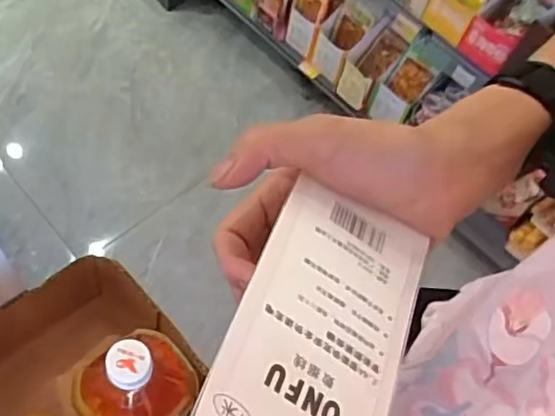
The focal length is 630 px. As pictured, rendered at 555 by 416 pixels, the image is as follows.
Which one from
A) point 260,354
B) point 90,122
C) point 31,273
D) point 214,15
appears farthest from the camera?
point 214,15

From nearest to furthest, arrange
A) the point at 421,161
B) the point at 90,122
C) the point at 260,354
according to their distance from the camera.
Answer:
the point at 260,354
the point at 421,161
the point at 90,122

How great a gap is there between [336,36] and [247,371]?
4.647 ft

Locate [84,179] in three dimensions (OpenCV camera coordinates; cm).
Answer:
(-46.0, -6.7, 145.4)

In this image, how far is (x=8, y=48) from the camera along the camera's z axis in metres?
1.686

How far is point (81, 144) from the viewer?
153.6cm

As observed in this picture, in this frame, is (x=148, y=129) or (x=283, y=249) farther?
(x=148, y=129)

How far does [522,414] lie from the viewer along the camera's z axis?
23.3cm

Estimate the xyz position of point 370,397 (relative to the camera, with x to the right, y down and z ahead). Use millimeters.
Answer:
(34, 70, 230)

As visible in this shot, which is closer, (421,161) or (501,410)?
(501,410)

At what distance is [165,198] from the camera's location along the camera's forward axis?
1.507m

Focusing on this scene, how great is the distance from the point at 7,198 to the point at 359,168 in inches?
55.22

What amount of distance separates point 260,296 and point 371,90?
51.80 inches

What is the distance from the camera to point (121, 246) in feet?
4.621

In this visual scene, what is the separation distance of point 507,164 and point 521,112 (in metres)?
0.026

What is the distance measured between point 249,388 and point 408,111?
4.194ft

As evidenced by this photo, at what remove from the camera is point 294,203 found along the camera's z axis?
0.881 ft

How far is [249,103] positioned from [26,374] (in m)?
1.230

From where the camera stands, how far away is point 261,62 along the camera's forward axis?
1.808 m

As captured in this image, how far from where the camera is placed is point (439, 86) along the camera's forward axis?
142.9 centimetres

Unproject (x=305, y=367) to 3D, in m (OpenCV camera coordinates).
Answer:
(0.009, 0.057, 0.221)

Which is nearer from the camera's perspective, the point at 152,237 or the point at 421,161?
the point at 421,161

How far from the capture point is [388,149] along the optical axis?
27.2cm
